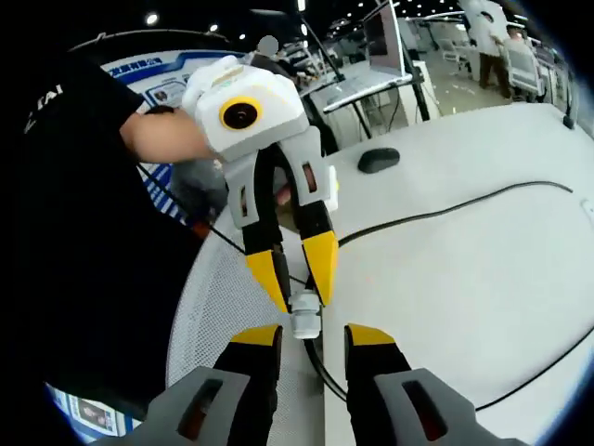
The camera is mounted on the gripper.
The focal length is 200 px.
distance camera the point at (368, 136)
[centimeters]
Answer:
It's roughly 136.1 cm from the lens.
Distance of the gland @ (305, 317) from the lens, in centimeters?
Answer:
12.0 cm.
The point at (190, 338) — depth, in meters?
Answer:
It's 0.186 m away.
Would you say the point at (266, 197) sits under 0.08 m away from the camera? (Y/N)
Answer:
N
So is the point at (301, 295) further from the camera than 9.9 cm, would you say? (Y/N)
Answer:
Y
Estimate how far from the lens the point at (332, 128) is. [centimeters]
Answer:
The point at (332, 128) sits about 166.7 cm away.
